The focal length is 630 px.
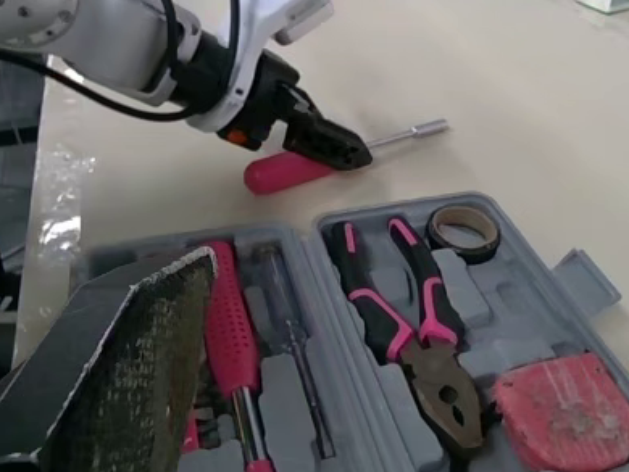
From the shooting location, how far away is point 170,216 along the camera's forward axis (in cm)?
40.1

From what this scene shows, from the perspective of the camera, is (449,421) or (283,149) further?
(283,149)

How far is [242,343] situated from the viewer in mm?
302

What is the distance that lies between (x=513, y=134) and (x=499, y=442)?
27.8cm

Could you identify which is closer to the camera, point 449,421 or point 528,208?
point 449,421

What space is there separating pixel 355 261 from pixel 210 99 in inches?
5.16

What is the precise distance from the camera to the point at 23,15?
1.047 ft

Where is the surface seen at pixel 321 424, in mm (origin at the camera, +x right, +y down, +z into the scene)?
(3, 81, 271)

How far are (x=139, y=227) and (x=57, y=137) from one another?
0.455ft

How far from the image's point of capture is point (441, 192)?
1.364 feet

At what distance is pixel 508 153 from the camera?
0.45m

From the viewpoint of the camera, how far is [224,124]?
393 mm

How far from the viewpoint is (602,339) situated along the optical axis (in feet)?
0.96

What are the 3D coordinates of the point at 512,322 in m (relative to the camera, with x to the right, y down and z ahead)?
(0.100, 0.044, 0.312)

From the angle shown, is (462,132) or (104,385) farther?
(462,132)

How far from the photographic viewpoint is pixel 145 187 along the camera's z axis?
426 mm

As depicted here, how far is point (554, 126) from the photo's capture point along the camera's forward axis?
0.48m

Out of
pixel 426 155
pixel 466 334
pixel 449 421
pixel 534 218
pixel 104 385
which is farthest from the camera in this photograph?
pixel 426 155

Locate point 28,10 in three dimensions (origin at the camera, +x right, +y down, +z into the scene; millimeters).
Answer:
(-139, -110, 318)

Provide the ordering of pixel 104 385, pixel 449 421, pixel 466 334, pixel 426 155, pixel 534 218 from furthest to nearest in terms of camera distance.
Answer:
1. pixel 426 155
2. pixel 534 218
3. pixel 466 334
4. pixel 449 421
5. pixel 104 385

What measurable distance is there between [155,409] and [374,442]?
200 mm

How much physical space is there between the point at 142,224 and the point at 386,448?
21.4 cm

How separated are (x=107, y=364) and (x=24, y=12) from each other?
0.31 meters
